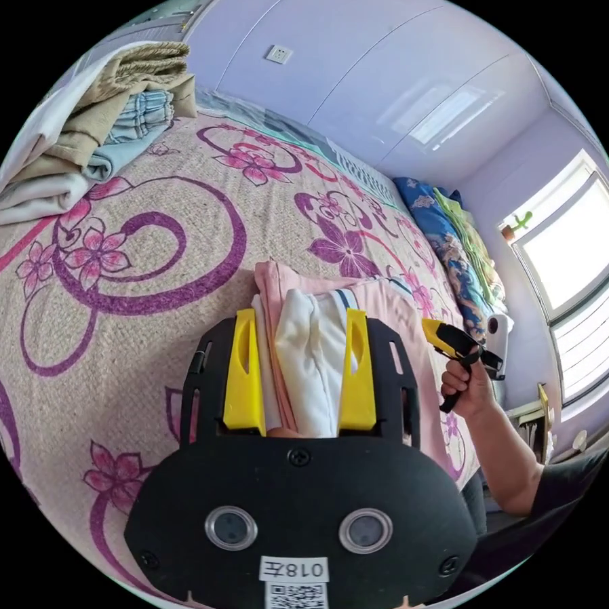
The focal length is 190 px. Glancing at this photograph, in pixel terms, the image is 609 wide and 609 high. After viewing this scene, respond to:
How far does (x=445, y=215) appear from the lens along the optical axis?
3.253ft

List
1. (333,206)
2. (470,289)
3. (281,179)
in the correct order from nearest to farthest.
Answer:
(281,179) → (333,206) → (470,289)

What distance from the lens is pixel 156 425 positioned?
104 mm

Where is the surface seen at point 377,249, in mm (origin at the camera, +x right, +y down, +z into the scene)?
(186, -140, 456)

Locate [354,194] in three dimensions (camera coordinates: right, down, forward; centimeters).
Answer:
(17.8, -39.6, 60.9)

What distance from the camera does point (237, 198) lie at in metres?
0.27

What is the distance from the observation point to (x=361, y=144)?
3.523 feet

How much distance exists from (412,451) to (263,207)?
1.125 feet

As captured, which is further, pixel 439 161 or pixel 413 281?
pixel 439 161

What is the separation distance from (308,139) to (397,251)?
0.68m

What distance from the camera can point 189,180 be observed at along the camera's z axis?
0.760ft

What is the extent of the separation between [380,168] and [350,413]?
69.33 inches

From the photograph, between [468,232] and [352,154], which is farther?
[352,154]

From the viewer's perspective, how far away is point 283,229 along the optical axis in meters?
0.30

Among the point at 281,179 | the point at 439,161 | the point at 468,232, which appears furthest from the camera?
the point at 439,161

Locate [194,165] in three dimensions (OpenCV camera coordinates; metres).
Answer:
(-0.193, -0.246, 0.249)

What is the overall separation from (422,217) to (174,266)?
53.85 inches

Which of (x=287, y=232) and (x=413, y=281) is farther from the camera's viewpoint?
(x=413, y=281)

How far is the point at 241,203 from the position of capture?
27.0 cm

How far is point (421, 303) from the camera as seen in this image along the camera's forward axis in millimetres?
478

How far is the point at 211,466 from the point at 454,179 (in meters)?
2.31

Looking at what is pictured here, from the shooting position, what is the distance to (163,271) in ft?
0.54

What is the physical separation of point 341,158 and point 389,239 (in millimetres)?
671
